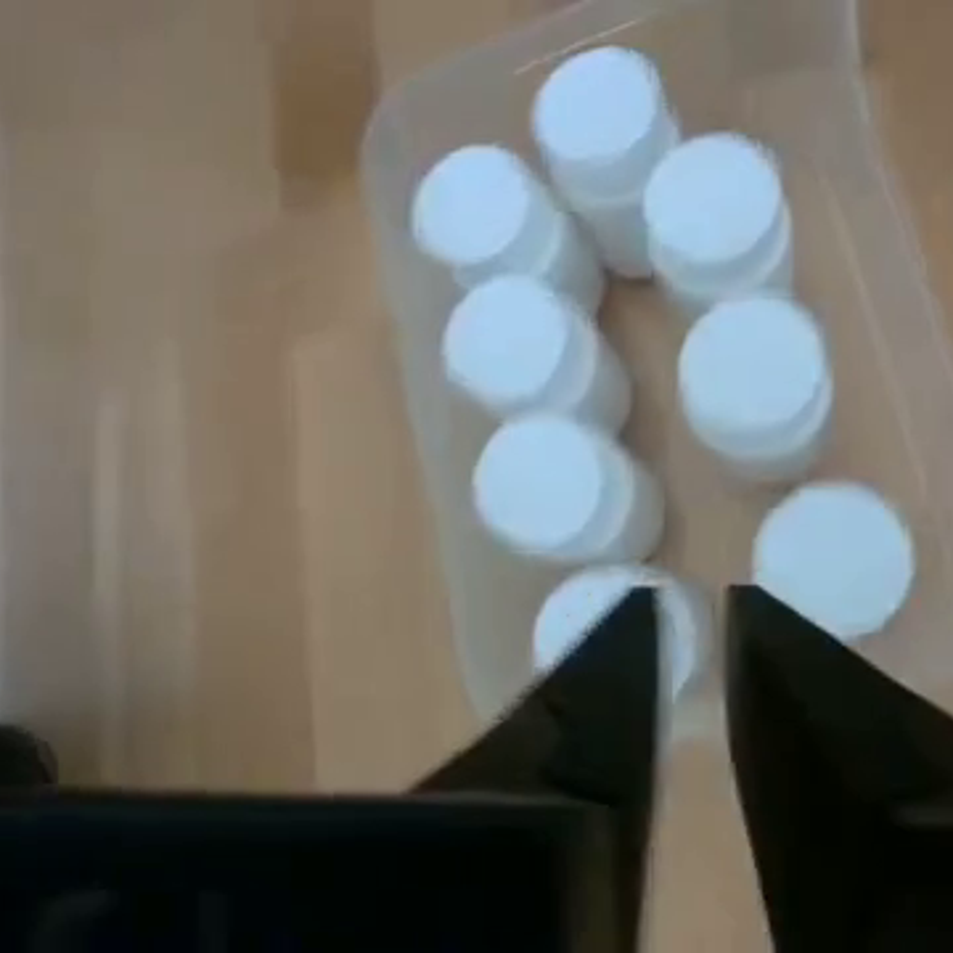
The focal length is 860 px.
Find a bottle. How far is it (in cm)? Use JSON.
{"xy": [602, 120], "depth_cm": 23.1}
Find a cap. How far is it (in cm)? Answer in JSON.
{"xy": [832, 546], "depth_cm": 20.2}
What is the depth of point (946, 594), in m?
0.262
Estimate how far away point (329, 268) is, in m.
0.334
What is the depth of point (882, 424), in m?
0.274
